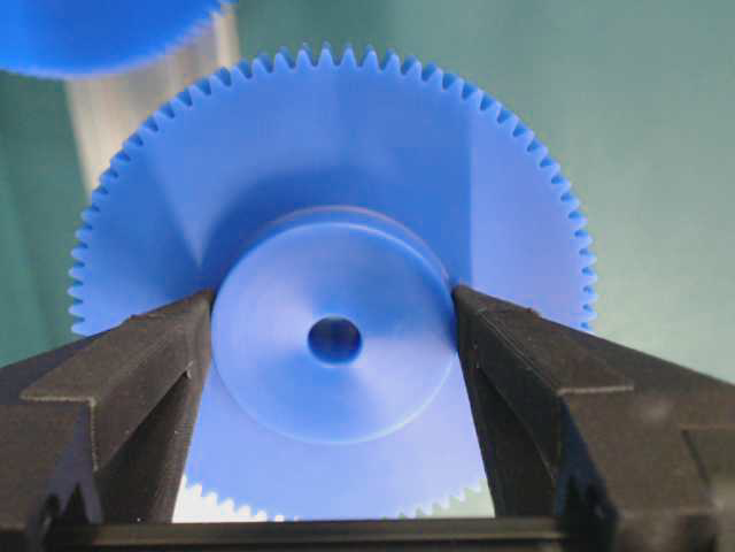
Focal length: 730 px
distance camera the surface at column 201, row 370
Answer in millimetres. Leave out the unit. 155
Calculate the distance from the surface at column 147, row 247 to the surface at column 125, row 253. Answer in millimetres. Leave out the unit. 6
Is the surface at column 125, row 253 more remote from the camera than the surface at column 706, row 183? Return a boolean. false
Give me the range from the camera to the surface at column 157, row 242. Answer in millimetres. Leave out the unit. 163
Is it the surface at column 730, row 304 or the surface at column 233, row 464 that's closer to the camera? surface at column 233, row 464
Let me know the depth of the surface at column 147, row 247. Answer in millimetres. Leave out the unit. 164
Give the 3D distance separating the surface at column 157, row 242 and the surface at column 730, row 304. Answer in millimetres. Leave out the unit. 284
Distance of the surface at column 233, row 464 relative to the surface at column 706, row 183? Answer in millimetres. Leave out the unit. 250
